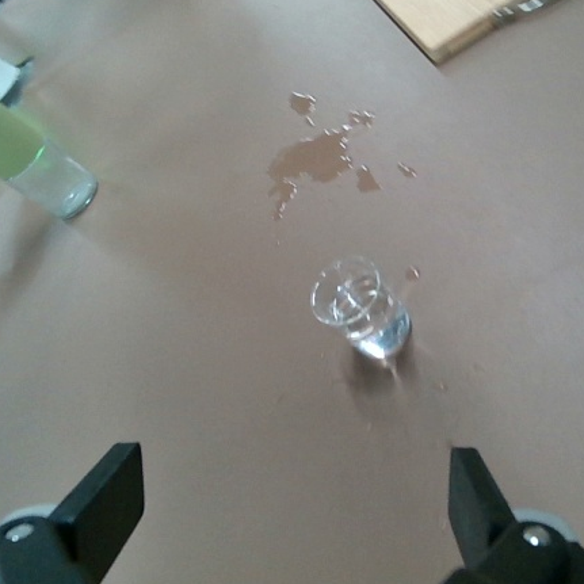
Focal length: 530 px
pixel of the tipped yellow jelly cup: no tipped yellow jelly cup in view
claw alignment to the cup at pixel <361, 305>: right 3.2 cm / up 0.5 cm
